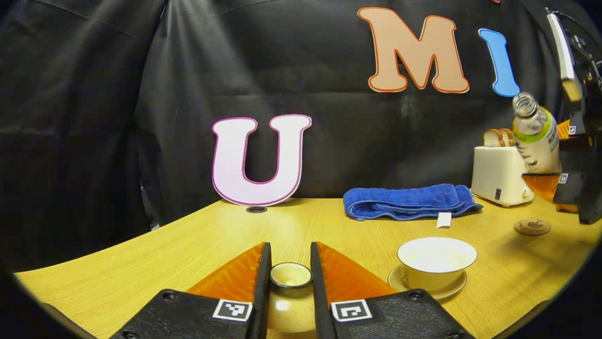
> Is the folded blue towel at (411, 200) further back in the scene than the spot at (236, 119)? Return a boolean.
False
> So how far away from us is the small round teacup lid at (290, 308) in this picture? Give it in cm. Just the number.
11.2
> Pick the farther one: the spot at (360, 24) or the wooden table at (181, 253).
spot at (360, 24)
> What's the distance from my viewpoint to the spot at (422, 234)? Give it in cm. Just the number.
34.9
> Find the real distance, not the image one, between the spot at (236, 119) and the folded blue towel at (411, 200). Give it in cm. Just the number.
55.9
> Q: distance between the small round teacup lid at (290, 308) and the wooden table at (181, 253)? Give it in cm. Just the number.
24.3
